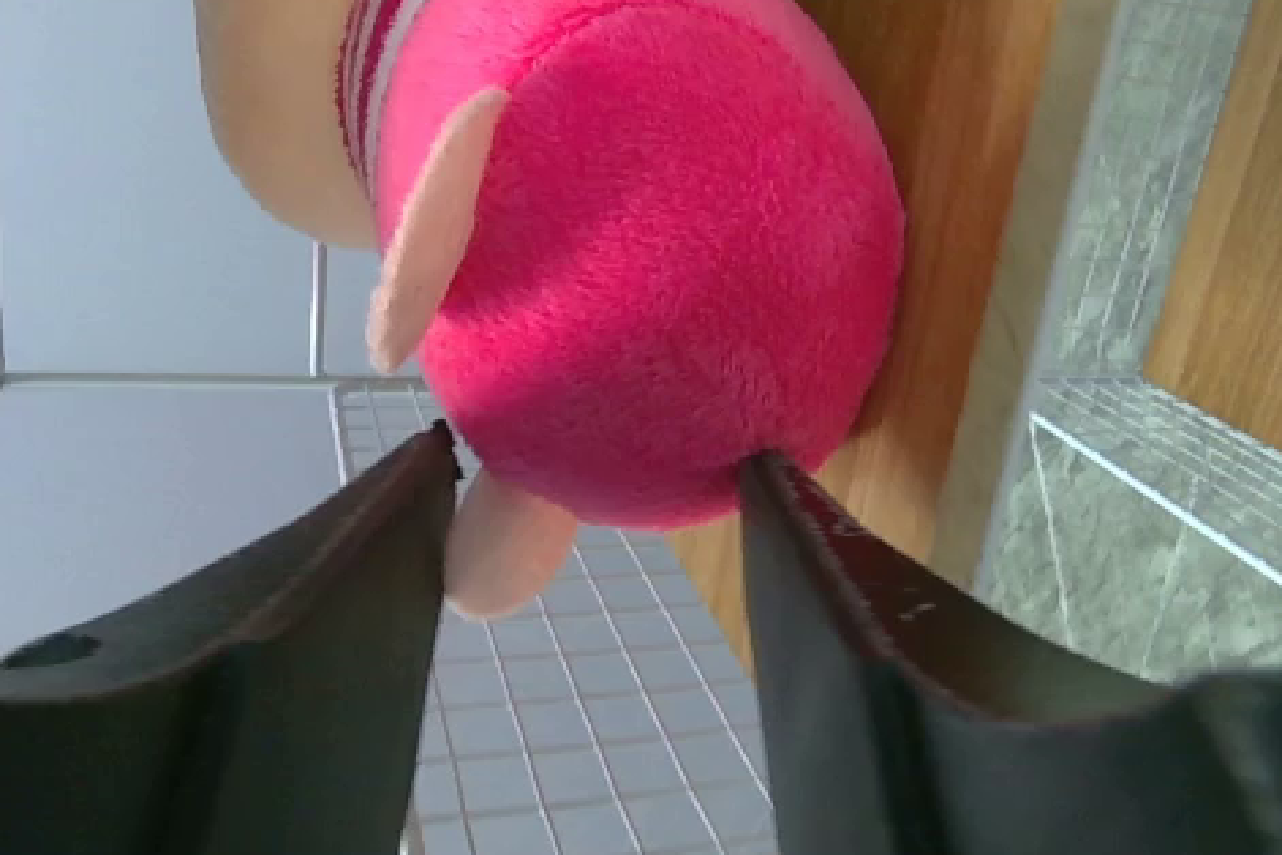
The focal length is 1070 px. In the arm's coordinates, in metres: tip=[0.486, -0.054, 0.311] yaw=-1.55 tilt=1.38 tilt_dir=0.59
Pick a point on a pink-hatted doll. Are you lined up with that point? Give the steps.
Pink-hatted doll: pixel (621, 164)
Spot straight below the gripper: (596, 462)
Error right in the picture ≈ 0.030 m
Error up in the picture ≈ 0.034 m
Picture right, in the arm's axes = (cos(yaw), sin(yaw)) = (cos(-1.55), sin(-1.55)) = (0.021, -1.000)
Picture up, in the arm's axes = (-sin(yaw), cos(yaw)) = (1.000, 0.021)
Move = error right * picture right + error up * picture up = 0.030 * (0.021, -1.000) + 0.034 * (1.000, 0.021) = (0.035, -0.029) m
New position = tip + move = (0.486, -0.054) + (0.035, -0.029) = (0.521, -0.083) m
Length of the move = sqrt(0.035^2 + (-0.029)^2) = 0.045 m
Lined up (within 0.02 m)? 0.045 >= 0.02, so no
